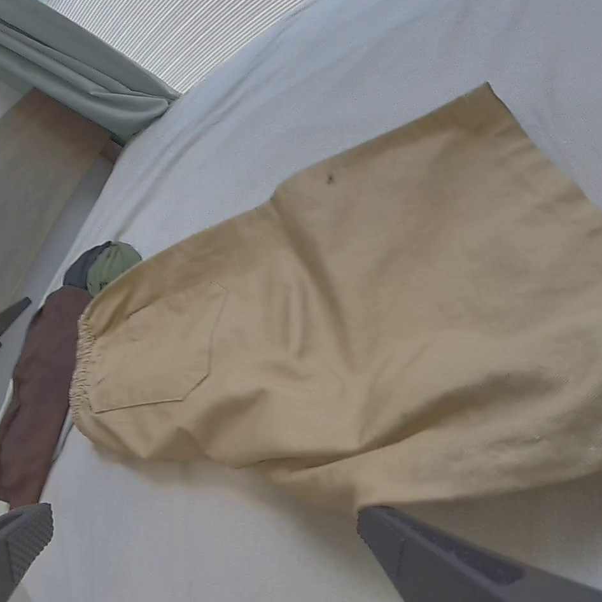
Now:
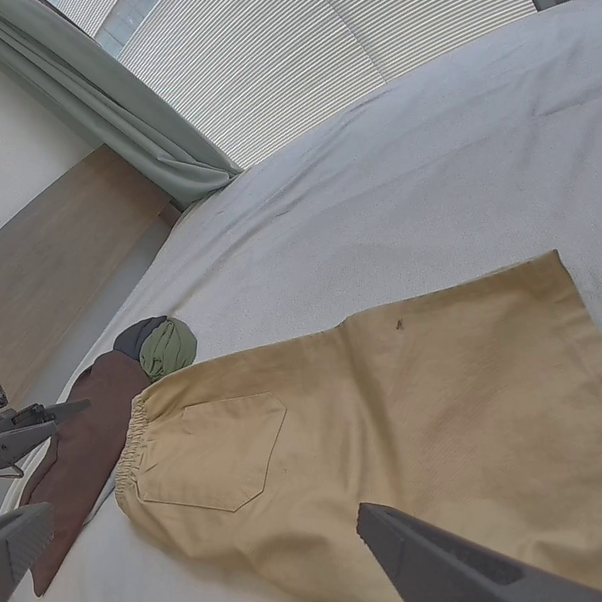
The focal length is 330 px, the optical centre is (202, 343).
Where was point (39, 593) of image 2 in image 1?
hidden
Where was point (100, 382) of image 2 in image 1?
[51, 319]
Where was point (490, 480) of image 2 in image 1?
[449, 315]
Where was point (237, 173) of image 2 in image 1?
[176, 98]
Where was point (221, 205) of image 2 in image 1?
[161, 129]
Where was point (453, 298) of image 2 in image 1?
[384, 145]
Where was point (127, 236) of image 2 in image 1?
[69, 178]
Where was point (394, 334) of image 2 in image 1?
[325, 189]
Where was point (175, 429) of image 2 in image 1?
[122, 339]
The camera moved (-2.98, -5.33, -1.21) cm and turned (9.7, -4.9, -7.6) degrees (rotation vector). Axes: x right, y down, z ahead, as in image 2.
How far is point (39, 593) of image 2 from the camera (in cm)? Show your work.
In image 1: hidden, so can't triangulate
Depth by eye ≈ 39.4 cm
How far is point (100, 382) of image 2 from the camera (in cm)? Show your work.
In image 1: (51, 319)
Lens distortion: too large to triangulate
Depth by eye ≈ 60.3 cm
